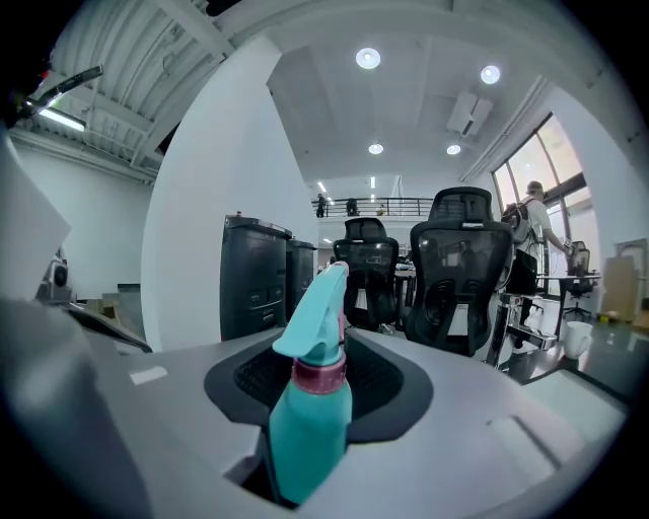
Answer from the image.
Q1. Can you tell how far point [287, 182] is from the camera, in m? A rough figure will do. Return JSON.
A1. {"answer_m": 2.49}

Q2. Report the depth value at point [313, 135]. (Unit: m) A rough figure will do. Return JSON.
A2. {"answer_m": 4.49}

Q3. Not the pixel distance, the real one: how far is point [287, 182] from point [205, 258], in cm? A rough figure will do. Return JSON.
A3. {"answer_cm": 242}

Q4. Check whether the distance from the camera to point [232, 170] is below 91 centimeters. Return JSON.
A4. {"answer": true}

